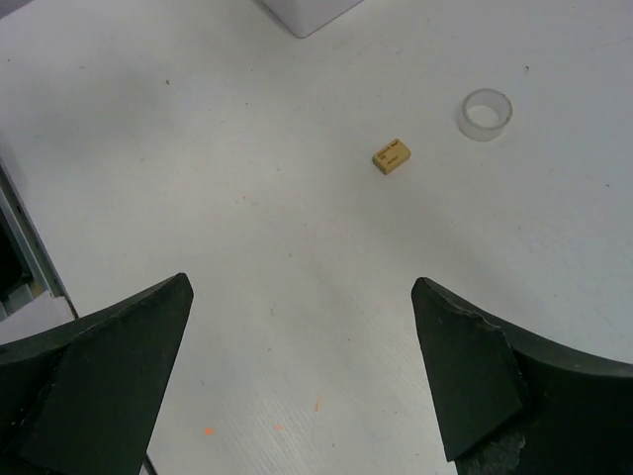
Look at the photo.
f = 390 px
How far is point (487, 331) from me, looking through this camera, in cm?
9.2

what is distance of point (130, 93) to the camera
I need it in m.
0.458

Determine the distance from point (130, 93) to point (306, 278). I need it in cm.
31.4

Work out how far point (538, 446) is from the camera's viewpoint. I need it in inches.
2.7

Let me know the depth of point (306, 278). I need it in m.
0.366

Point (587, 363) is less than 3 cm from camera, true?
no

